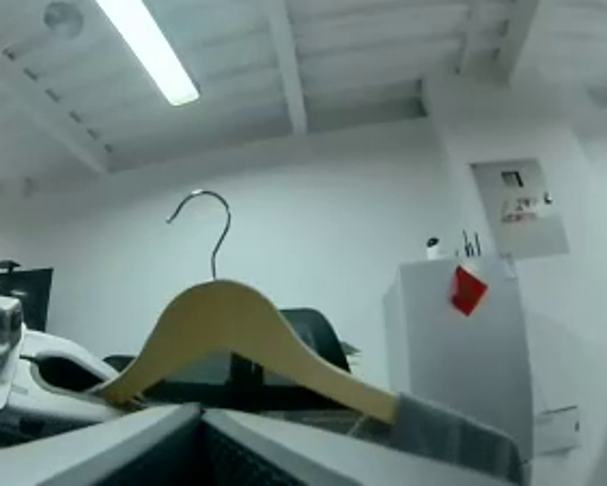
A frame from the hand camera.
1. Find the real distance, not the image one, between the point at <37, 252> and the point at <132, 280>.
~3.6 ft
2. Tell me which of the point at <72, 9> and the point at <455, 102> sits nearer to the lens.
the point at <72, 9>
3. Check whether the distance from the camera to the point at <132, 280> exceeds 4 ft. Return a boolean.
true
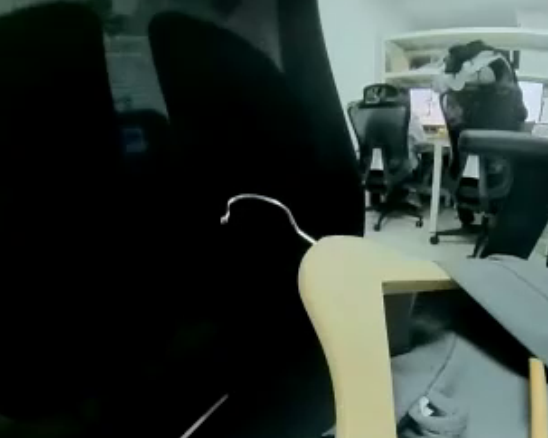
4. Find the real distance, not the image one, between the point at <427, 248> and the point at <337, 38>.
~6.1 ft
5. Tell me which of the point at <427, 248> and the point at <378, 190> sits nearer to the lens.
the point at <427, 248>
6. Check whether the distance from the camera to the point at <501, 105> exceeds 2 ft. Return a boolean.
true
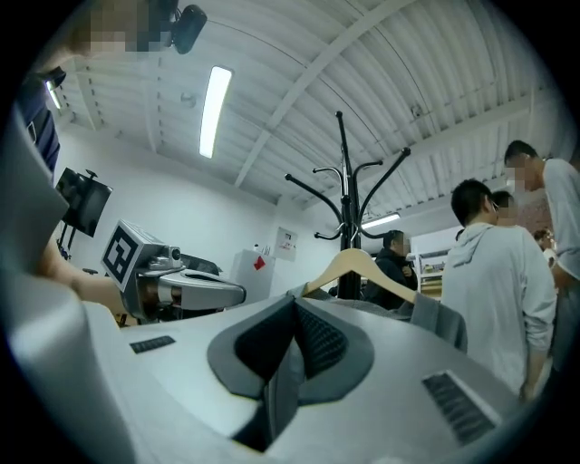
7. Find the real distance, not the image one, between the point at <310, 178> and the point at <261, 172>.
~2.8 ft
8. Tell me which of the point at <394, 178> and the point at <308, 235> sits nearer to the lens.
the point at <394, 178>
9. Check whether the distance from the camera to the point at <310, 178> exceeds 3.9 ft. Return a boolean.
true
